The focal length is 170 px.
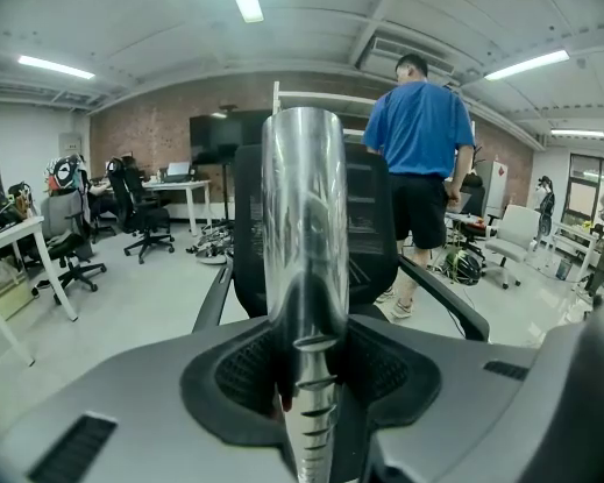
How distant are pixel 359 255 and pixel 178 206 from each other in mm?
3614

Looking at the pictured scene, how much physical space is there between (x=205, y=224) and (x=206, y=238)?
1.062 meters

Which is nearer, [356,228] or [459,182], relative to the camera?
[356,228]

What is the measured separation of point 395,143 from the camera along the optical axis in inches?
31.83

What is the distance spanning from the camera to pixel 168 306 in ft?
3.850

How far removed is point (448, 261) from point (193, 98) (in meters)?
4.523

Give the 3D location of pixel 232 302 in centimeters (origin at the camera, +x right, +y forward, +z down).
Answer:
(-55.1, 132.6, 48.2)

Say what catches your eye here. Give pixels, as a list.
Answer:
- wand (305, 226)

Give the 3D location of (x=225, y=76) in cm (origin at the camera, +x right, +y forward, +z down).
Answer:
(-135.4, 219.8, -281.8)

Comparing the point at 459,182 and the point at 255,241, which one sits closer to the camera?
the point at 255,241

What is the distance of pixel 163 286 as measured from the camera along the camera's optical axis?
1.369m

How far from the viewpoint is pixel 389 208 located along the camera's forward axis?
0.533 metres

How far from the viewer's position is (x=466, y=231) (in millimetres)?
1944

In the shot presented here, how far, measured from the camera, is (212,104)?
2.367 m

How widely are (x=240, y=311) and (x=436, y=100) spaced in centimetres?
180.6

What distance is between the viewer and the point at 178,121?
7.970 ft

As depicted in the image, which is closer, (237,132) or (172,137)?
(237,132)

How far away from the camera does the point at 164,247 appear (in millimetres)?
2057
